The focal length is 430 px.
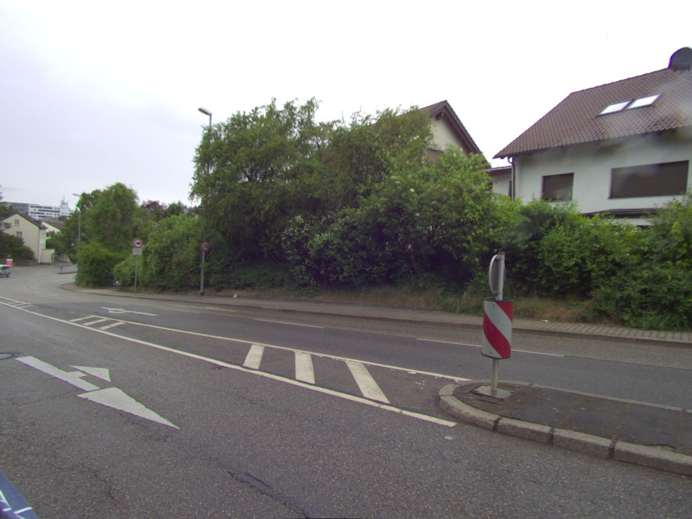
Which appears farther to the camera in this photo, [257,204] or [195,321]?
[257,204]

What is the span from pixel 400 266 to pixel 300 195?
18.0ft

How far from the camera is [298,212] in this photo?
62.7 ft

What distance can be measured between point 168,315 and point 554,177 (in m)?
19.7

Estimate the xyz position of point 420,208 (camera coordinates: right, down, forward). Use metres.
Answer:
(2.63, -1.75, 15.43)

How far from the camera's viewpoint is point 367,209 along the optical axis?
16.1m

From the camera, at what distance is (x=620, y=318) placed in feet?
38.7

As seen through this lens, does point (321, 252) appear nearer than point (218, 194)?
Yes

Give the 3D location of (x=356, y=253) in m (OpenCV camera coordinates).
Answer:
(0.41, -0.23, 17.30)

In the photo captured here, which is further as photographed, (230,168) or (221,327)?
(230,168)

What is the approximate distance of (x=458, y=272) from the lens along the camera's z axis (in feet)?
53.0

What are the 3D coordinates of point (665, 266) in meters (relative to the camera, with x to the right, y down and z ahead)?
(8.20, 0.17, 11.40)

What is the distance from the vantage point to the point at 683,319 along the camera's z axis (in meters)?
10.8

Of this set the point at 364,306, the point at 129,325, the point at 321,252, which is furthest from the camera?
the point at 321,252

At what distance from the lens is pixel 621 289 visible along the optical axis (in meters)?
11.9

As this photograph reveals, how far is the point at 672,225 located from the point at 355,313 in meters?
9.39

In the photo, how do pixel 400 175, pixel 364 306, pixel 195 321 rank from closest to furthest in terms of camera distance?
pixel 195 321
pixel 400 175
pixel 364 306

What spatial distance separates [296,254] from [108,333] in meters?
10.6

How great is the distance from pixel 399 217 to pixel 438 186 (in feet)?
6.39

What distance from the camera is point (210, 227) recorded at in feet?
69.1

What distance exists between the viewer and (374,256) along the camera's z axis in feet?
56.7

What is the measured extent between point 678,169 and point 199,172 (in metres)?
21.8

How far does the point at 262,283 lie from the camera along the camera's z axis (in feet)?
71.0
